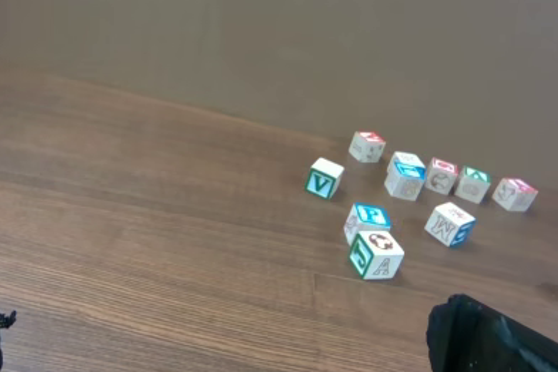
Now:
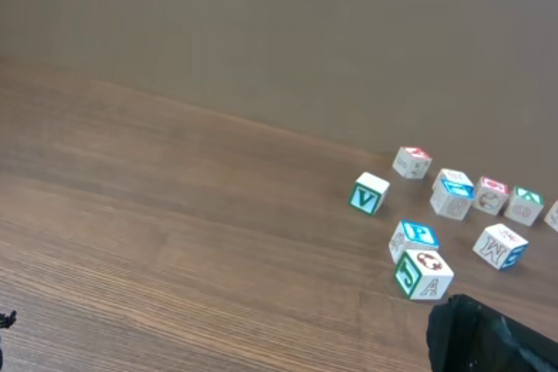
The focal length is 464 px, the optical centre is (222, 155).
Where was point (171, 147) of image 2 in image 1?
[127, 140]
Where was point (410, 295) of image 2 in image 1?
[364, 275]
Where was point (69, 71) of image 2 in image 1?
[20, 67]
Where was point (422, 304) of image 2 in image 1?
[375, 283]
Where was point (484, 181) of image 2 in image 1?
[435, 162]
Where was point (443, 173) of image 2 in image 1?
[396, 156]
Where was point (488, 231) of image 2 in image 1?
[438, 210]
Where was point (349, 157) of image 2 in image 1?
[305, 143]
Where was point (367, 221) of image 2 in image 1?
[323, 205]
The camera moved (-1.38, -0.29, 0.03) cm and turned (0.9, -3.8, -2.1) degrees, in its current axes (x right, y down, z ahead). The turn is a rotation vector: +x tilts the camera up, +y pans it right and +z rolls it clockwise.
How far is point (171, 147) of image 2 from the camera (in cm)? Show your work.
In image 1: (127, 140)
Lens distortion: small
With the camera's turn undone = (127, 140) rotated by (-0.9, 3.8, 2.1) degrees = (159, 145)
Disparity in x = 159 - 171 = -12 px
Pixels from centre = 159 - 222 = -63 px
Depth = (focal length · move right - pixels from centre · move ahead) / disparity = (464 · (-1.38) - (-63) · 0.03) / (-12) = (-640.32 - (-1.89)) / (-12) = -638.43 / (-12) = 53.2 cm
